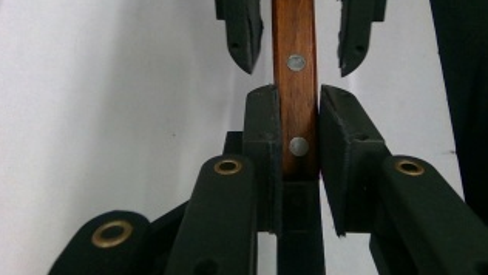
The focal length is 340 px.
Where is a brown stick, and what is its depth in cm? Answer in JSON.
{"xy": [294, 42], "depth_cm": 9.4}
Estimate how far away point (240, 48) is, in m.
0.118
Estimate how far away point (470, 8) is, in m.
0.266
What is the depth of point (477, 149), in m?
0.238
